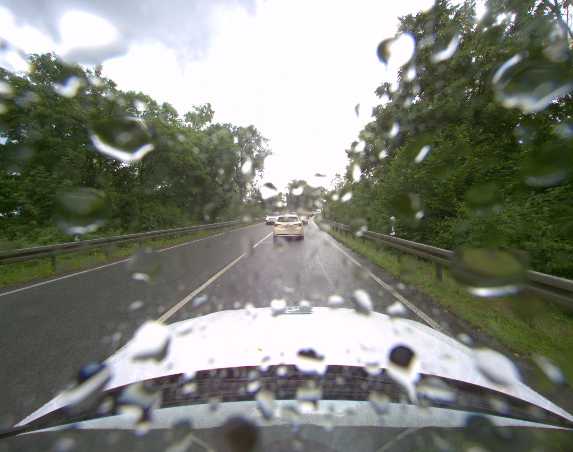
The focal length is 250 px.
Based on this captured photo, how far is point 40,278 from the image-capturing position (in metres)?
6.37

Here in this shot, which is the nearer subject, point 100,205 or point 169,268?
point 169,268

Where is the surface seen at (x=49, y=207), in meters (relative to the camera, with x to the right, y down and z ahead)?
(-9.99, -0.81, 10.69)

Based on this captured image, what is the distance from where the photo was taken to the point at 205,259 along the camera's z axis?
8.50 meters

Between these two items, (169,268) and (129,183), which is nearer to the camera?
(169,268)

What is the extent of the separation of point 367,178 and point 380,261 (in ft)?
54.7

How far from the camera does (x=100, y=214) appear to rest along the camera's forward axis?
39.6 feet

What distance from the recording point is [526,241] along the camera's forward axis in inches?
204

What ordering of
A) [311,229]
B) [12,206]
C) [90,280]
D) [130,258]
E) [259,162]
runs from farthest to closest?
[259,162] → [311,229] → [12,206] → [130,258] → [90,280]

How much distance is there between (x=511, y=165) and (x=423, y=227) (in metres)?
3.39

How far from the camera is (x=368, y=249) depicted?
9.72 meters

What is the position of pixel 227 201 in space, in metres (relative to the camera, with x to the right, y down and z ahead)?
(-8.70, -3.64, 37.29)

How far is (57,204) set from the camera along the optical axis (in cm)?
1077

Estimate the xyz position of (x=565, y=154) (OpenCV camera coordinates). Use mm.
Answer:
(6933, -1764, 6082)

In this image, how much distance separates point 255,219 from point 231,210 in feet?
12.9

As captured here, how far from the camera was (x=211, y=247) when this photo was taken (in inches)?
460

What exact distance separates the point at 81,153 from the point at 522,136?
18633 mm

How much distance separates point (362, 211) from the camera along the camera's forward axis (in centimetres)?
1584

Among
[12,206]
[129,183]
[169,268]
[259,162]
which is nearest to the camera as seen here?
[169,268]

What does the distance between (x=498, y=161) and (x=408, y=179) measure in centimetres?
379

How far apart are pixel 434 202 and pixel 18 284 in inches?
438

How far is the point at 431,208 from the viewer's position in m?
8.50
